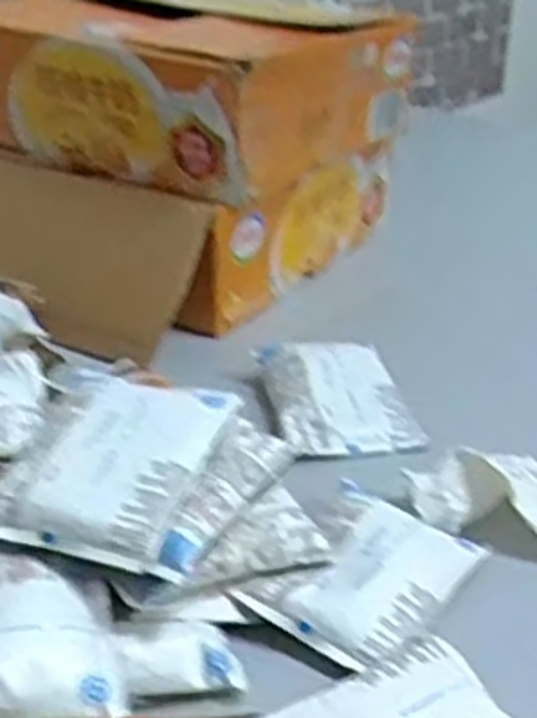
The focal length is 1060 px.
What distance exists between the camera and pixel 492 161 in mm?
1308

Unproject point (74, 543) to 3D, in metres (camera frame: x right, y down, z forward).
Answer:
(-0.089, 0.086, 0.495)

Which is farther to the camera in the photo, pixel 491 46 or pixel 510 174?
pixel 491 46

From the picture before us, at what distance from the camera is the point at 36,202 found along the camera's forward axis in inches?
32.60

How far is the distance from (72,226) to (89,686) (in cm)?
44.1

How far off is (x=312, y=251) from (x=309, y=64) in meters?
0.194

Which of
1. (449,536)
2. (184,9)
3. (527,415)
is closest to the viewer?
(449,536)

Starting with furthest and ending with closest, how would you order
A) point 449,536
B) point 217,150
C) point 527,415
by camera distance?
1. point 527,415
2. point 217,150
3. point 449,536

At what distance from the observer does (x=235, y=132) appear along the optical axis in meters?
0.796

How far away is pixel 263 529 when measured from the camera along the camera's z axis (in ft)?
1.822

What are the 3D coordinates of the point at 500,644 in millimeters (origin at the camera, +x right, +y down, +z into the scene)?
(400, 494, 1797)

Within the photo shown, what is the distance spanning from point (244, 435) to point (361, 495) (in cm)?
9.1

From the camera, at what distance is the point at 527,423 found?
61.20 inches

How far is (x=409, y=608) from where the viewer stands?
54.1 cm

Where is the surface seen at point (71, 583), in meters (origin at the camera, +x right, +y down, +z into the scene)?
(-0.092, 0.105, 0.500)

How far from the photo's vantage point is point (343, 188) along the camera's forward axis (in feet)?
3.167

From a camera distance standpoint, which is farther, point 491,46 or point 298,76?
point 491,46

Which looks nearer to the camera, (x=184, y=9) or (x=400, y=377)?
(x=184, y=9)

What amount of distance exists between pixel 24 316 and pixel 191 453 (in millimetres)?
239

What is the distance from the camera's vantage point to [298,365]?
755 millimetres

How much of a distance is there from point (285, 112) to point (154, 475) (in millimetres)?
404

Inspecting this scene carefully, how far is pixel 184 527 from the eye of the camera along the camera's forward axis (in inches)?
20.31

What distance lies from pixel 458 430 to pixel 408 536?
1.054 metres
